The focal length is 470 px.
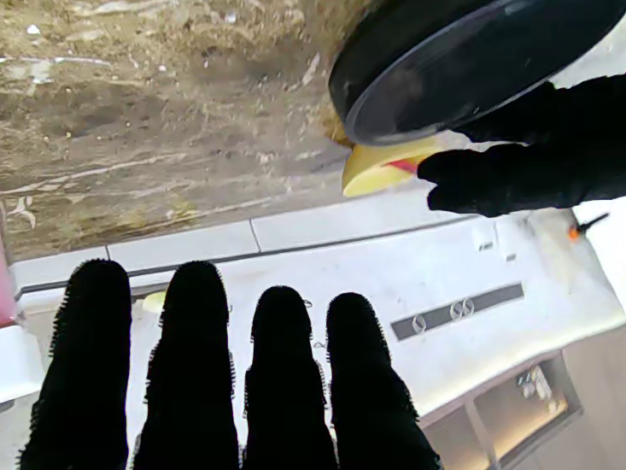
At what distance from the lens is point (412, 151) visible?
0.414 metres

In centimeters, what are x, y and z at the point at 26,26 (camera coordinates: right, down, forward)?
(-11.5, -8.4, 18.4)

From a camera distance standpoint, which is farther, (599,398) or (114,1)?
(599,398)

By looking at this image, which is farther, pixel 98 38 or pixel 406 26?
pixel 98 38

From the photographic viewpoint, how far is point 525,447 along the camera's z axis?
0.850m

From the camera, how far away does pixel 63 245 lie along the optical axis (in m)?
0.464

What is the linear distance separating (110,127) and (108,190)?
0.106m

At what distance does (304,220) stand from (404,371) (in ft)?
1.017

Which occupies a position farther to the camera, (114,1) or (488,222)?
(488,222)

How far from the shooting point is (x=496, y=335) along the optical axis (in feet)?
3.054

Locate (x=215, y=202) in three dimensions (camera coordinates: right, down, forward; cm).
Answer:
(-10.4, -3.4, 49.3)

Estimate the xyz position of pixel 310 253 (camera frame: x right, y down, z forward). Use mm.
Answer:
(-6, 31, 803)

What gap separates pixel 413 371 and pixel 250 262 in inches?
13.31

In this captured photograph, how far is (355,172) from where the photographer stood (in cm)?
43.4

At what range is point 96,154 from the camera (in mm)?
304

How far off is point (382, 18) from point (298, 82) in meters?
0.181

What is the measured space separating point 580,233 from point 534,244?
15.4cm

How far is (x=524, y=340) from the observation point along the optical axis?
3.135ft

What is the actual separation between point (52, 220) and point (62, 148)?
0.134 metres

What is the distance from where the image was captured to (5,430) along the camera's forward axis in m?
0.486

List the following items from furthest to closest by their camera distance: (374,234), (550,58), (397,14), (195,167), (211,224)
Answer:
(374,234) > (211,224) > (195,167) > (550,58) > (397,14)

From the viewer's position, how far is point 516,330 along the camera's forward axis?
3.138 feet

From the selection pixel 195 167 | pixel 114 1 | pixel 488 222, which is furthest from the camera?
pixel 488 222
